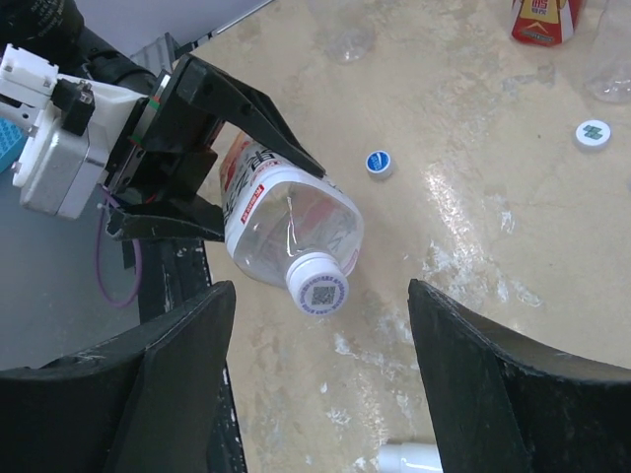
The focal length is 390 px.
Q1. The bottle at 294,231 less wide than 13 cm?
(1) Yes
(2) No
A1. 1

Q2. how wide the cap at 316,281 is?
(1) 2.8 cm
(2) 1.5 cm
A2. 1

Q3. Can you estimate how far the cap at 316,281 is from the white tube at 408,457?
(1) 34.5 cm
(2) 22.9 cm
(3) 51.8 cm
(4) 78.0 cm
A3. 2

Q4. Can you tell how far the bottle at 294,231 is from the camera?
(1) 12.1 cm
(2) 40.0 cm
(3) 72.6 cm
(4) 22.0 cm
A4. 4

